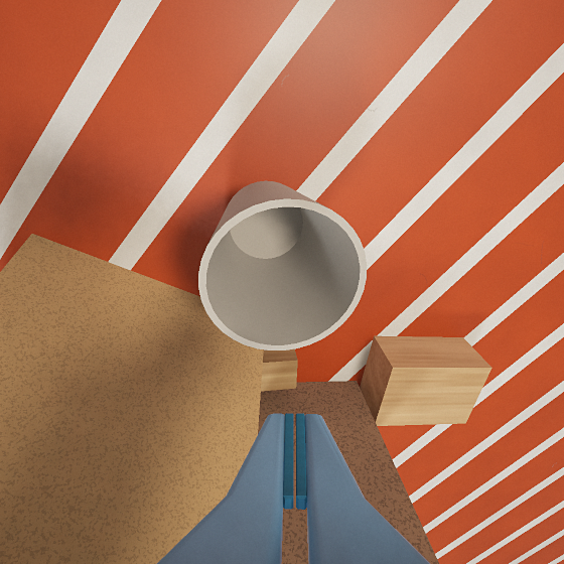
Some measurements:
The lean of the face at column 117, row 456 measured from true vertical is 19 deg.
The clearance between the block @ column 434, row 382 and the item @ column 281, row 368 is 2.3 inches.
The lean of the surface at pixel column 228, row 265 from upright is 8 deg.
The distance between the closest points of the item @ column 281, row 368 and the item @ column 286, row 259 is 2.2 inches.
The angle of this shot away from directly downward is 29 deg.
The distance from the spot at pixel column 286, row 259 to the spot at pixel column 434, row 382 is 5.3 inches.
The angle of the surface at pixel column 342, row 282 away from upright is 8 deg.
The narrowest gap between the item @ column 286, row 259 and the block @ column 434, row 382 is 3.5 inches.
